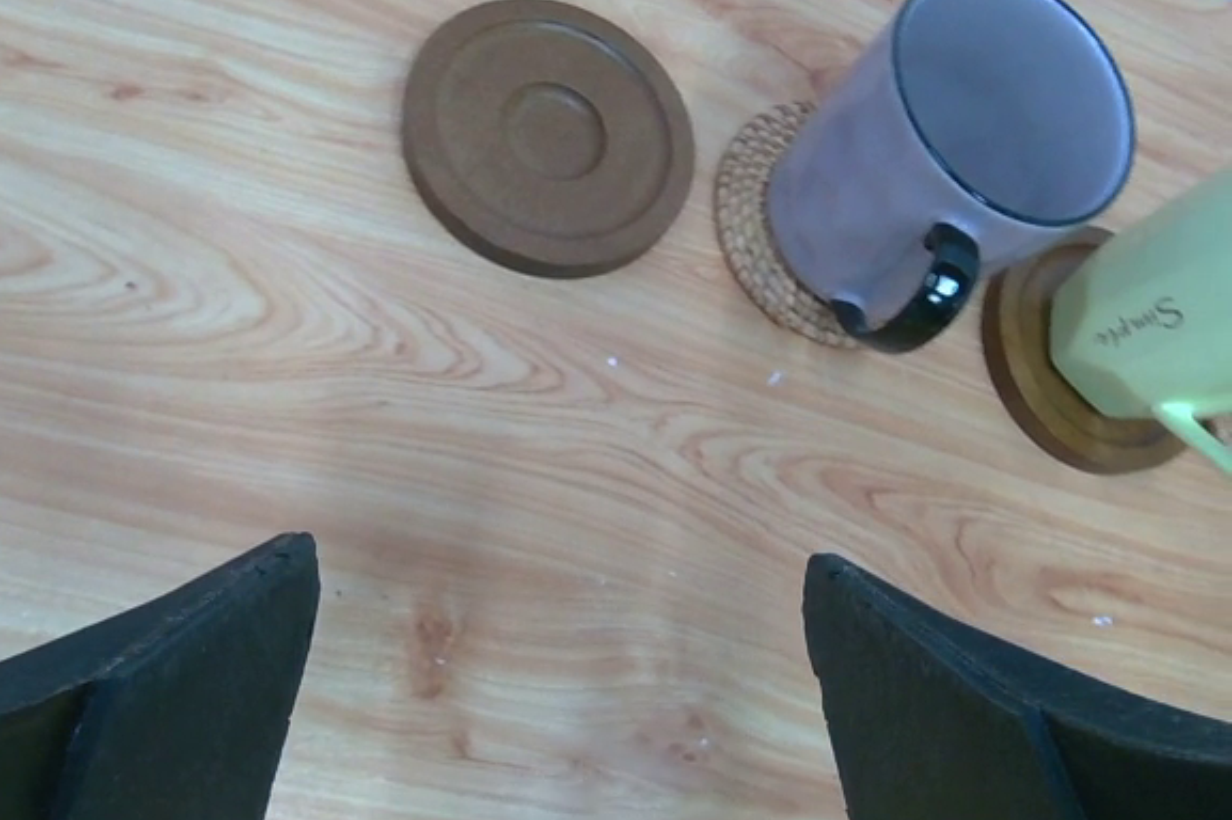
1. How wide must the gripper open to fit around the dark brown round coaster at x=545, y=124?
4.2 inches.
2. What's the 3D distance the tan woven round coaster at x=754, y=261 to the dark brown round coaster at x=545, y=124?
3.7 inches.
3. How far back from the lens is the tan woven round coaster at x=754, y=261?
12.6 inches.
